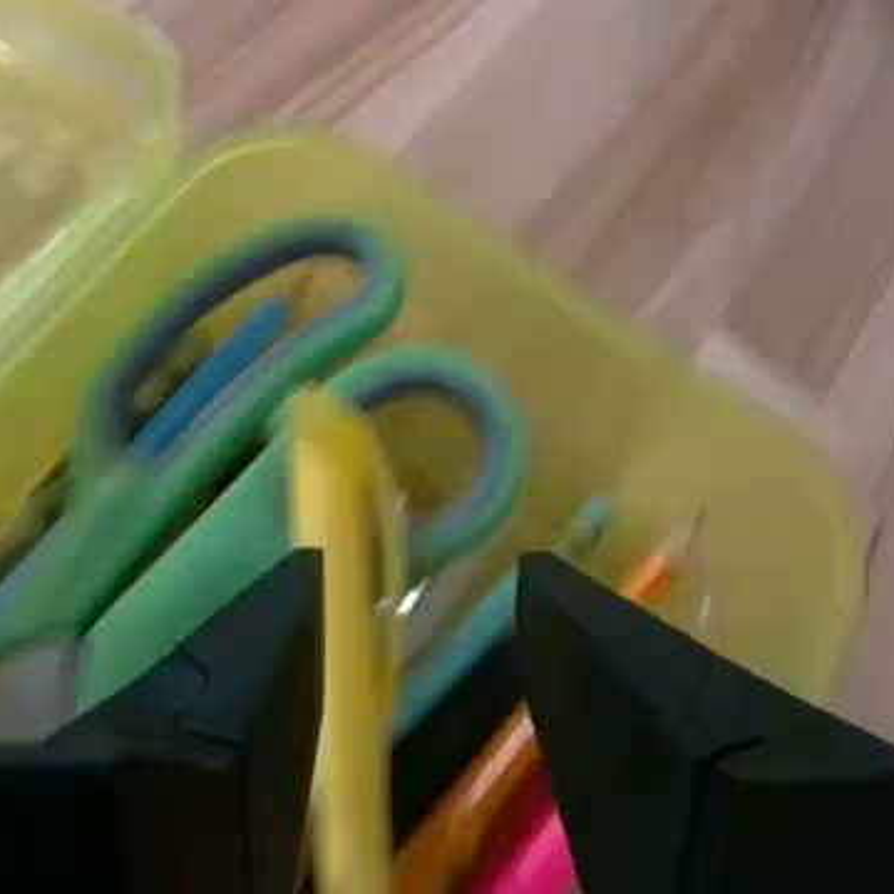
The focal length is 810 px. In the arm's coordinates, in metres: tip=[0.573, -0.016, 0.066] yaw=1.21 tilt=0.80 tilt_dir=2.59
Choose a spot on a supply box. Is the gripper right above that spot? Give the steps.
Supply box: pixel (726, 500)
Where the gripper would land: (361, 663)
Error right in the image ≈ 0.079 m
Error up in the image ≈ 0.035 m
Image right, in the arm's axes = (cos(yaw), sin(yaw)) = (cos(1.21), sin(1.21)) = (0.353, 0.936)
Image up, in the arm's axes = (-sin(yaw), cos(yaw)) = (-0.936, 0.353)
Move = error right · image right + error up · image up = 0.079 · (0.353, 0.936) + 0.035 · (-0.936, 0.353) = (-0.005, 0.086) m
Target = tip + move = (0.573, -0.016) + (-0.005, 0.086) = (0.568, 0.070) m
Distance to move = √((-0.005)² + 0.086²) = 0.086 m
Lined up (within 0.02 m)? 0.086 ≥ 0.02, so no
